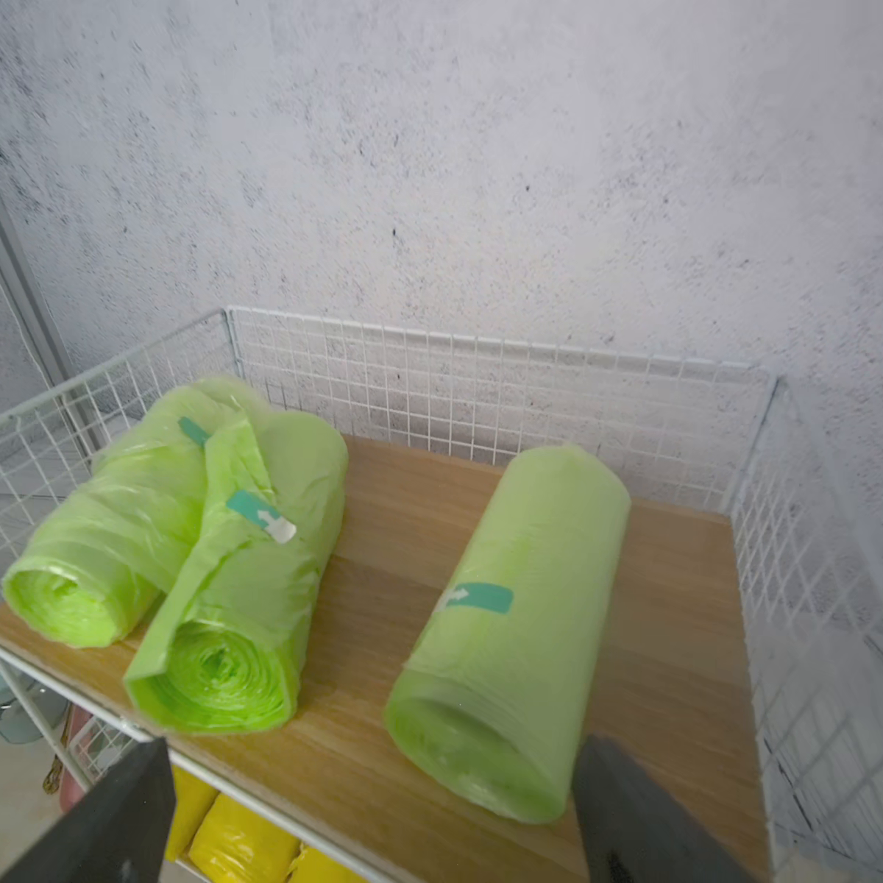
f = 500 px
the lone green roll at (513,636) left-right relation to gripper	Right
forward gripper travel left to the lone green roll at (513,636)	4.7 centimeters
